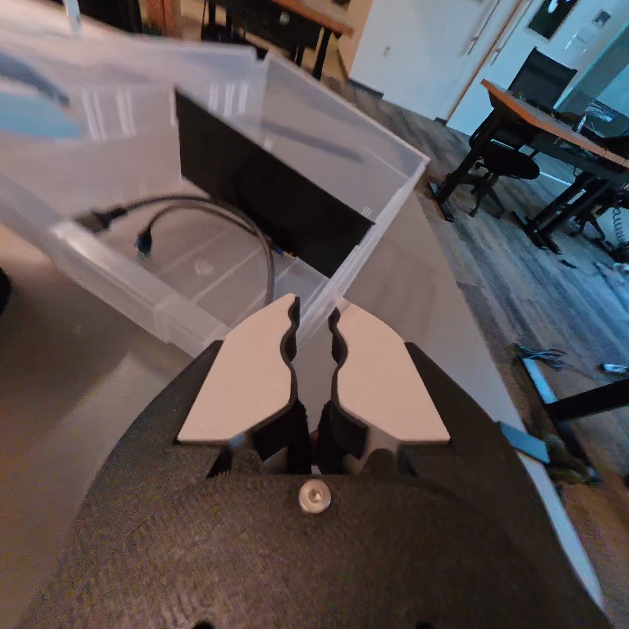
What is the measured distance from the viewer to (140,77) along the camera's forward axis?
0.610 feet

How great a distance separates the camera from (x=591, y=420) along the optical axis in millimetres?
1284

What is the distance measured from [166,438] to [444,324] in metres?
0.29

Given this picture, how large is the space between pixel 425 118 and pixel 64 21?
191.99 inches

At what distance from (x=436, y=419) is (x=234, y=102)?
33.3cm

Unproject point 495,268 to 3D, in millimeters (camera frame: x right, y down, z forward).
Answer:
(1294, -326, 1883)

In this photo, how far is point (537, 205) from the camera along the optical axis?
3.08 metres

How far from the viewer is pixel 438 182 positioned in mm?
2568

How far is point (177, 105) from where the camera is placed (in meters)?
0.20

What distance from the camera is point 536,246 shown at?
7.747 ft

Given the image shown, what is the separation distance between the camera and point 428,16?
10.544ft

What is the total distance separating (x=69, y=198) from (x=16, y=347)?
4.03 inches

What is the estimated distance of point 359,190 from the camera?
0.32 metres

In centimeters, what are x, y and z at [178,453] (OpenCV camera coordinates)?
(-3.1, 3.2, 6.1)

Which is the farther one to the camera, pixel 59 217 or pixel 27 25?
pixel 27 25

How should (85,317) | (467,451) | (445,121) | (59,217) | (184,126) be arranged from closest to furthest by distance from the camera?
(467,451) → (59,217) → (85,317) → (184,126) → (445,121)

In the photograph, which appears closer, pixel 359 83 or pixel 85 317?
pixel 85 317

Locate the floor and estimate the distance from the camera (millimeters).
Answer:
(505, 311), 1599 millimeters
